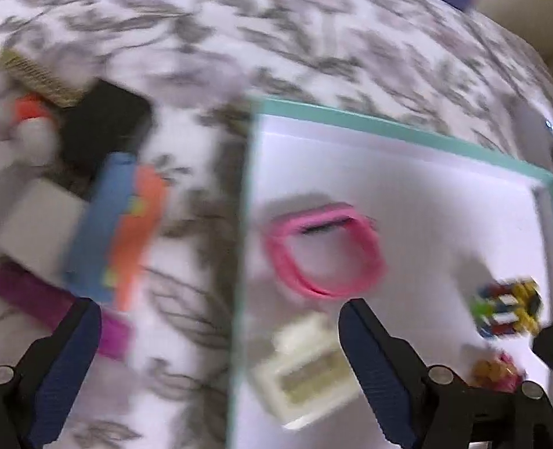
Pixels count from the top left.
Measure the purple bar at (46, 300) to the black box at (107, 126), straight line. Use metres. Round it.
About 0.09 m.
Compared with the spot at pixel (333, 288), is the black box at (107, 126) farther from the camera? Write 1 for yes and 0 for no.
0
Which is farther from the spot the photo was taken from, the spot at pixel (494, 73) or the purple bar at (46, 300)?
The spot at pixel (494, 73).
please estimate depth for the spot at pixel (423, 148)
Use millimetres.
About 235 mm.
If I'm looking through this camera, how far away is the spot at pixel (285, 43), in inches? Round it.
About 10 in.
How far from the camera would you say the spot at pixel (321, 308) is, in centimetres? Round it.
About 19 cm.
